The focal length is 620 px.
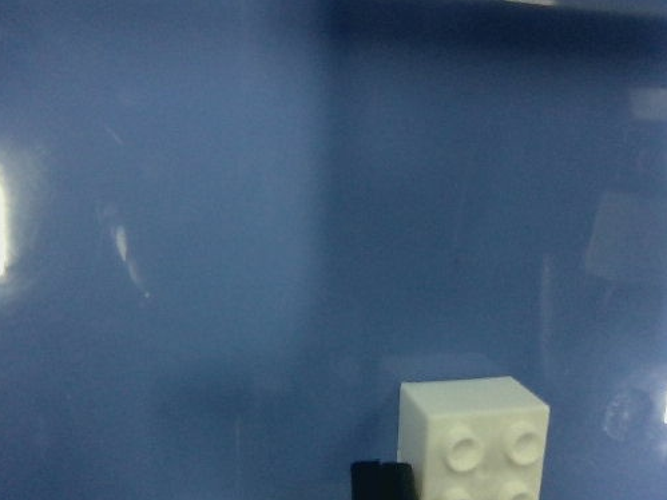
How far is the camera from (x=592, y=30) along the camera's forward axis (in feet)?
0.50

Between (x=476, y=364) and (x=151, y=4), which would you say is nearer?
(x=151, y=4)

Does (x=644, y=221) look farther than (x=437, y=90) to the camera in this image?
Yes

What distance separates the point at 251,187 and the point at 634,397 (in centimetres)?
12.7

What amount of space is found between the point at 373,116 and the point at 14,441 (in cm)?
11.3

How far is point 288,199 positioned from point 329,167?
12 millimetres

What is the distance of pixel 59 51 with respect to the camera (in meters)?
0.13

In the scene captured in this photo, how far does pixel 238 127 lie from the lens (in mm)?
140

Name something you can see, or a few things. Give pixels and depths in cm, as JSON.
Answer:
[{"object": "loose brick", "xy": [476, 455], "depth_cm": 14.4}]

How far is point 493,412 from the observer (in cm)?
14.5

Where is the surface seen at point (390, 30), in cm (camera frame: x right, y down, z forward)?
(1.3, -5.0, 14.3)

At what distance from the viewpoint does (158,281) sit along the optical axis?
0.14 m

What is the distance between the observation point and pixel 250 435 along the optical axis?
6.11 inches

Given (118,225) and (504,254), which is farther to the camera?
(504,254)

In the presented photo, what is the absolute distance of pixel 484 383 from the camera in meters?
0.16

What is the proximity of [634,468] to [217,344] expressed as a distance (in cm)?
13.2

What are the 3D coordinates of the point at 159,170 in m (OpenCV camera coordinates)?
(-0.038, -0.017, 0.138)

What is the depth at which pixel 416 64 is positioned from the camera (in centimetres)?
14.5
